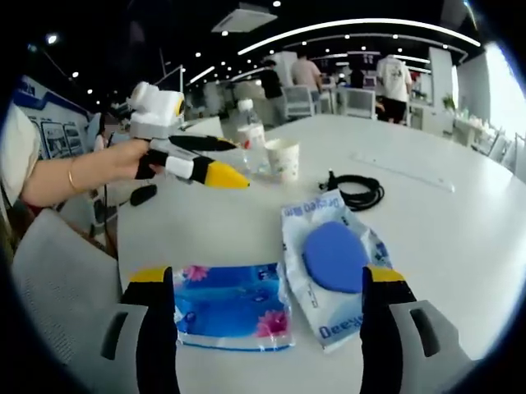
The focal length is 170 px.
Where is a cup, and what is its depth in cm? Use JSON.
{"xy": [283, 158], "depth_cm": 32.5}
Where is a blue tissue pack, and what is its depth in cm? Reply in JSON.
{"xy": [234, 304], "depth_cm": 15.1}
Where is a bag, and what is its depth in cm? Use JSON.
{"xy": [333, 258], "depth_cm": 18.1}
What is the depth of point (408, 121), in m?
1.77
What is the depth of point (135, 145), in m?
0.17
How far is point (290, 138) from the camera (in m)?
0.63
